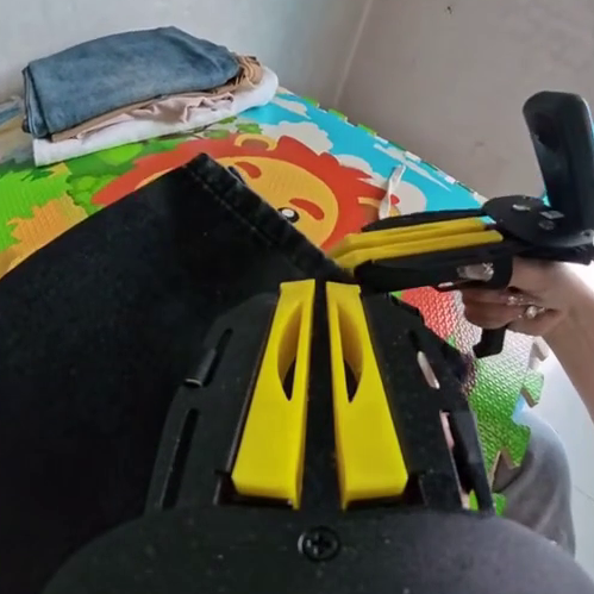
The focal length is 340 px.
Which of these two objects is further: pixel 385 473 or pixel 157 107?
pixel 157 107

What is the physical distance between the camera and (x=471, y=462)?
62mm

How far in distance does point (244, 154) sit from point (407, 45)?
4.167ft

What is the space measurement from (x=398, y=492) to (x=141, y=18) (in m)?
0.993

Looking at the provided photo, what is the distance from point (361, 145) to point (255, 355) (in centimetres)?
59.5

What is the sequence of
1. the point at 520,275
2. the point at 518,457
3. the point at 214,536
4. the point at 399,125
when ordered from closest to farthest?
the point at 214,536
the point at 520,275
the point at 518,457
the point at 399,125

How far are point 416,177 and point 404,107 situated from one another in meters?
1.117

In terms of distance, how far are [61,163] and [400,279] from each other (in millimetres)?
504

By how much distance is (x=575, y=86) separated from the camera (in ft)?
2.822

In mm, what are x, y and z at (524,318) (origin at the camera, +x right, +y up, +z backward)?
(168, -18, -213)

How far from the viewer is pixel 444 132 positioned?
1337mm

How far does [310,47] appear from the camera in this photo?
112.5 centimetres

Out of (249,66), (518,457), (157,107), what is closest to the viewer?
(518,457)

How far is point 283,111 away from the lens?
0.635 m

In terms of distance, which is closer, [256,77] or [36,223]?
[36,223]

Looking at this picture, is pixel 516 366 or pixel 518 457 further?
pixel 516 366

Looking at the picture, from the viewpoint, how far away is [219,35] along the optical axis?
80.8 centimetres

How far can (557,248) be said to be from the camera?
15.2 centimetres

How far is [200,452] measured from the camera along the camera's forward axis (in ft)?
0.222

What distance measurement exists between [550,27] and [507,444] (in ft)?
4.903

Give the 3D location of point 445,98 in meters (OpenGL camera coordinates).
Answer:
(0.653, 0.889, -1.237)

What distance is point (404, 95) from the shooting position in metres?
1.344

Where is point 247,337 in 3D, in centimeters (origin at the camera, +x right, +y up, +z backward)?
(-1.5, -1.2, -9.7)
